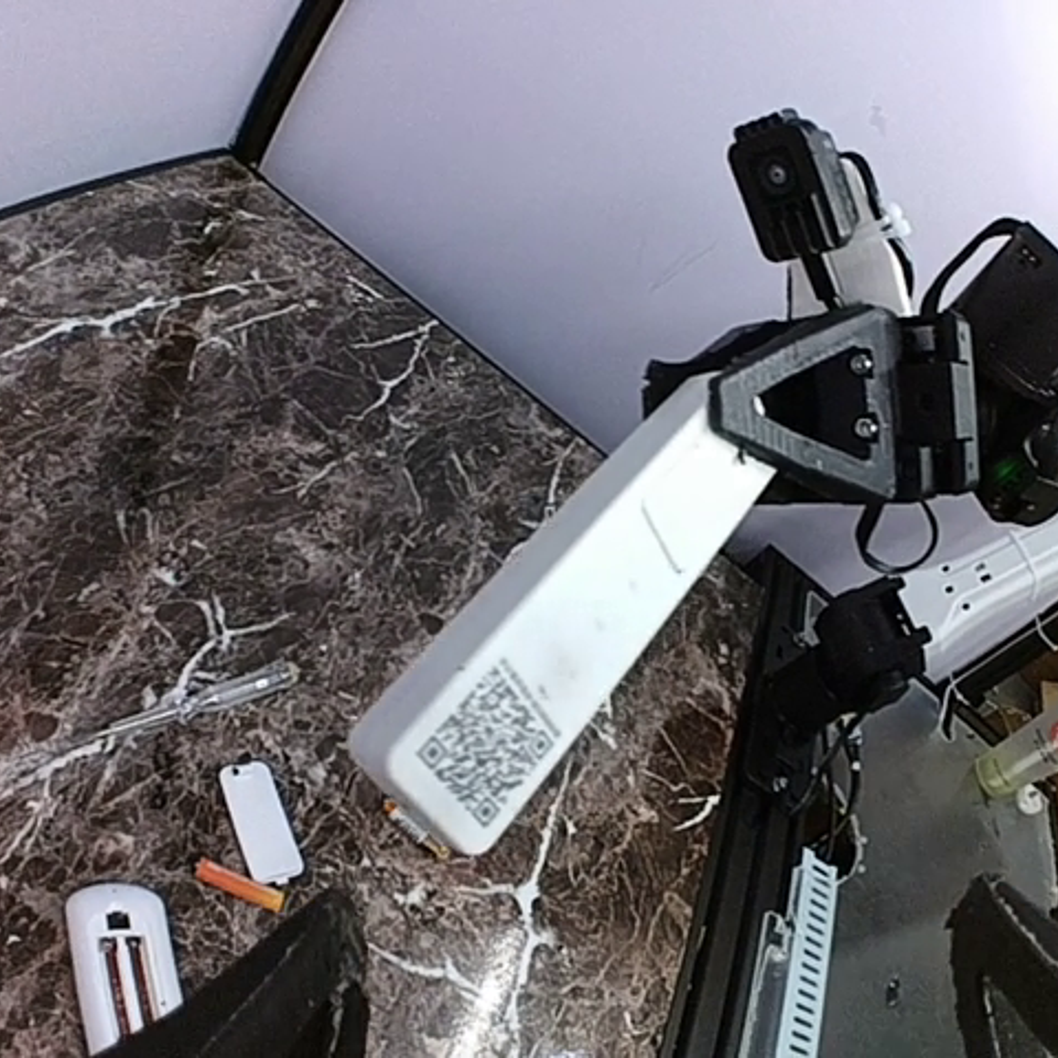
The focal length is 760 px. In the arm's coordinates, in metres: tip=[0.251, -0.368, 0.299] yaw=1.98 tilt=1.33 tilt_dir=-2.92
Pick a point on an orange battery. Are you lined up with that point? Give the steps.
Orange battery: pixel (214, 876)
Spot straight below the gripper: (258, 1056)
Error right in the picture ≈ -0.039 m
Error up in the picture ≈ 0.075 m
Picture right, in the arm's axes = (cos(yaw), sin(yaw)) = (cos(1.98), sin(1.98)) = (-0.398, 0.917)
Picture up, in the arm's axes = (-sin(yaw), cos(yaw)) = (-0.917, -0.398)
Move = error right × picture right + error up × picture up = -0.039 × (-0.398, 0.917) + 0.075 × (-0.917, -0.398) = (-0.053, -0.066) m
Goal = tip + move = (0.251, -0.368) + (-0.053, -0.066) = (0.198, -0.434) m
Length of the move = √((-0.053)² + (-0.066)²) = 0.085 m
Lined up (within 0.02 m)? 0.085 ≥ 0.02, so no
